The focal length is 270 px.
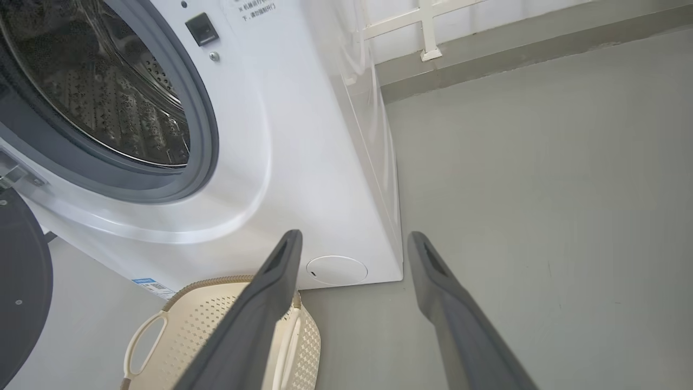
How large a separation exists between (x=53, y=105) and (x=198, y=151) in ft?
0.907

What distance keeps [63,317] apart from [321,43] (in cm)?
107.9

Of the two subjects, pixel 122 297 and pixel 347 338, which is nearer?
pixel 347 338

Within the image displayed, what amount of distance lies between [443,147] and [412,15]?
478 mm

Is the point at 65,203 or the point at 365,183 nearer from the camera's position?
the point at 365,183

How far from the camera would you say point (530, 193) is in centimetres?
51.4

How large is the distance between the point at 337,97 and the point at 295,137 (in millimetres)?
60

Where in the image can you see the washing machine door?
(21, 281)

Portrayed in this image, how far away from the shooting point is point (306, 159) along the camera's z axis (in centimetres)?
28.8

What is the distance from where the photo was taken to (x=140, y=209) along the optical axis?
0.406 metres

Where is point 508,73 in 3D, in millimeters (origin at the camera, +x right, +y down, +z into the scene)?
(548, -409, 878)

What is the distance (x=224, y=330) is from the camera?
0.060 meters

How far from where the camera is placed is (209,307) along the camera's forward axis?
49.0 centimetres

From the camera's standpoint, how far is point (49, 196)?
0.391 meters

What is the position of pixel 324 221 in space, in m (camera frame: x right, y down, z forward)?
(-0.030, 0.037, 0.360)

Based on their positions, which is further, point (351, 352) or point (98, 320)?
point (98, 320)

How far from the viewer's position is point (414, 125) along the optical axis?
0.827 metres

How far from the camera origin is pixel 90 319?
0.684 m
